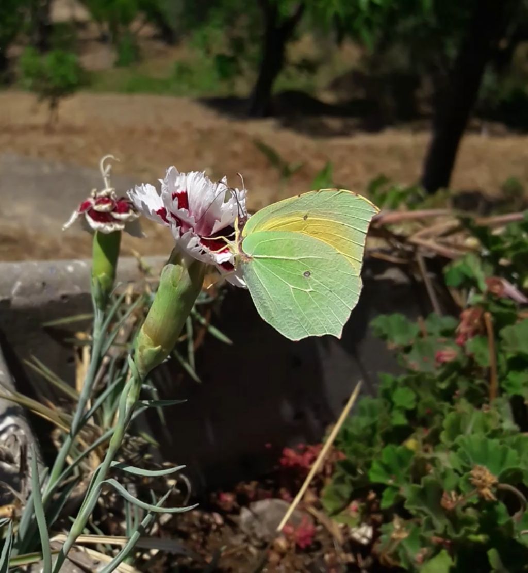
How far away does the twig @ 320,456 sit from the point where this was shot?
Its depth is about 39.9 centimetres.
